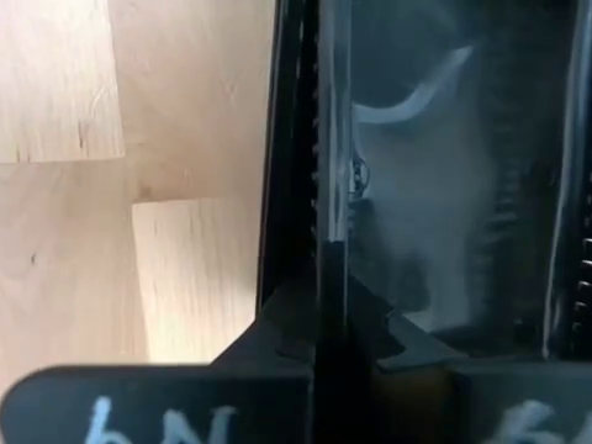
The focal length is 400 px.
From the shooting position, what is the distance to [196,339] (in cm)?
15.9

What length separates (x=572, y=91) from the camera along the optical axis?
0.167 metres

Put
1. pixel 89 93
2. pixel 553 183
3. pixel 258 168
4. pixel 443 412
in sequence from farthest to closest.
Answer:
pixel 553 183
pixel 258 168
pixel 89 93
pixel 443 412

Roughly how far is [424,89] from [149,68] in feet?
0.323

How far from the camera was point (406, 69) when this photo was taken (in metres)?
0.148

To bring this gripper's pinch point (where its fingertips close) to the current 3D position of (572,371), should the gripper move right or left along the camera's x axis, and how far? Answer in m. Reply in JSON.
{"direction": "right", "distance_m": 0.020}

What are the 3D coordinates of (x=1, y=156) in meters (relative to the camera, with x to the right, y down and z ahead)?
(-0.091, -0.021, 0.118)

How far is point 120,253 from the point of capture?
13.9 centimetres

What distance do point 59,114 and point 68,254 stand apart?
0.047 meters

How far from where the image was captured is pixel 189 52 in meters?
0.128

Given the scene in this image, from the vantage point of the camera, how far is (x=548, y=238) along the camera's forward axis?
0.178 metres

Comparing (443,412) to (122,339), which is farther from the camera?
(122,339)

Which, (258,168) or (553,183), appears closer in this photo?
(258,168)

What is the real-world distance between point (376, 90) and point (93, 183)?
0.343 feet

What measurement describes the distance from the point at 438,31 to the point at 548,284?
11.9cm

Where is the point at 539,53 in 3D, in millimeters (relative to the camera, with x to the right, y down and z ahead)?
(95, -66, 161)

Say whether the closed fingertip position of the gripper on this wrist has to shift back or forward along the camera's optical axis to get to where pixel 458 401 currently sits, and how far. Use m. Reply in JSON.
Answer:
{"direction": "back", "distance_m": 0.070}

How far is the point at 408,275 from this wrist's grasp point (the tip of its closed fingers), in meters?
0.071

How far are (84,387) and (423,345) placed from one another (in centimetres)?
5.2

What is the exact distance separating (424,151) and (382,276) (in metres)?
0.052

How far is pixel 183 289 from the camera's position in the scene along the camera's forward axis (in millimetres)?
151

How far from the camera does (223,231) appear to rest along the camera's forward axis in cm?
15.0

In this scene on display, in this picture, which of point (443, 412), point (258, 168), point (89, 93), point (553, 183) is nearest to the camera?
point (443, 412)

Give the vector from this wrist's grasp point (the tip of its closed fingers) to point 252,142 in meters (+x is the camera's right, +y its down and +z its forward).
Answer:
(-0.020, -0.047, 0.034)

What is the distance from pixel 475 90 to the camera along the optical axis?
0.517ft

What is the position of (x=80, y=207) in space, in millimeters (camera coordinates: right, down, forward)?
(-73, -5, 131)
